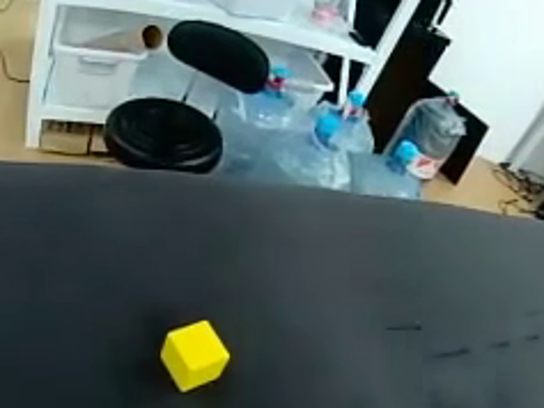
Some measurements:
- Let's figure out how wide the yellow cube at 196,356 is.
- 3.8 centimetres
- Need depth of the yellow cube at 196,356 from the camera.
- 29.1 centimetres
